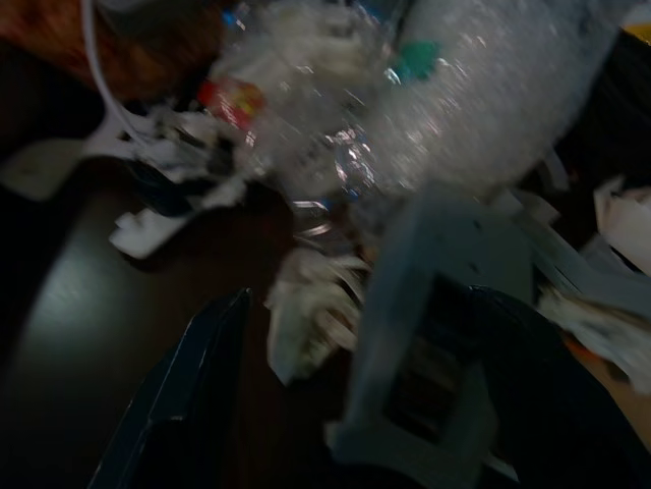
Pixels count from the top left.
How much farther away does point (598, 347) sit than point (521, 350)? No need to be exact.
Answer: Just about 3 inches.
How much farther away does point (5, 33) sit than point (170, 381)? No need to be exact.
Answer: Just about 5 inches.
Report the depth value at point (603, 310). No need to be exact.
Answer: Point (603, 310) sits about 6 inches away.
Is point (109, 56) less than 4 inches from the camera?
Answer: no
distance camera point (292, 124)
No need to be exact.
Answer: Close to 7 inches.
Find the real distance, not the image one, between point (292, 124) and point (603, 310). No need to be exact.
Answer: It comes to 6 inches.
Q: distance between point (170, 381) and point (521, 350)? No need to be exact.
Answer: About 3 inches, straight-line.
